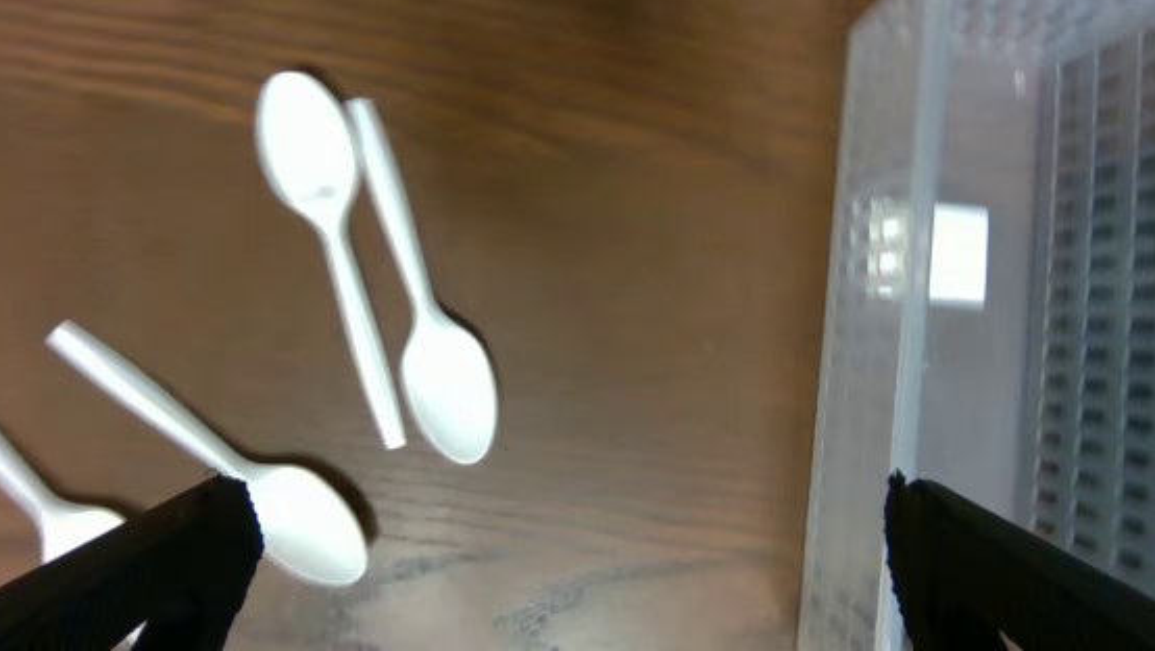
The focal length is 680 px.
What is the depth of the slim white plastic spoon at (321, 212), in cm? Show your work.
True span ~ 15.2 cm
Edge pixels: (286, 71), (371, 412)
Span in the image = sqrt((371 - 286)**2 + (412 - 71)**2) = 351 px
Depth = focal length * true span / span in the image = 680 * 15.2 / 351 = 29.4 cm
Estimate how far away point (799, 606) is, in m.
0.315
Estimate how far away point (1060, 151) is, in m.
0.309
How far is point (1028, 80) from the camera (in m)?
0.331
